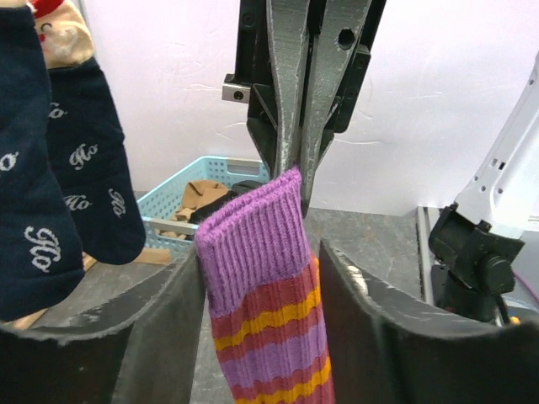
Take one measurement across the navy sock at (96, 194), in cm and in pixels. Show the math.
Real span ~ 18.2 cm
Endpoints: (69, 67), (112, 264)
Apparent span = sqrt((112 - 69)**2 + (264 - 67)**2) = 202 px
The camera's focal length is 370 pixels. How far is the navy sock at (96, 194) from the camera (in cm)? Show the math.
Distance = focal length * real span / apparent span = 370 * 18.2 / 202 = 33.3 cm
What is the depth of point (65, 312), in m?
0.522
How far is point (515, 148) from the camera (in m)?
0.365
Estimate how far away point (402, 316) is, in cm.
7.5
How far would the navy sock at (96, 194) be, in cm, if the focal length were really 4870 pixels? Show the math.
Distance = focal length * real span / apparent span = 4870 * 18.2 / 202 = 438.8 cm
